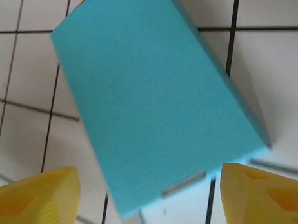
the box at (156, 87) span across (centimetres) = 13.1
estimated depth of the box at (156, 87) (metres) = 0.203
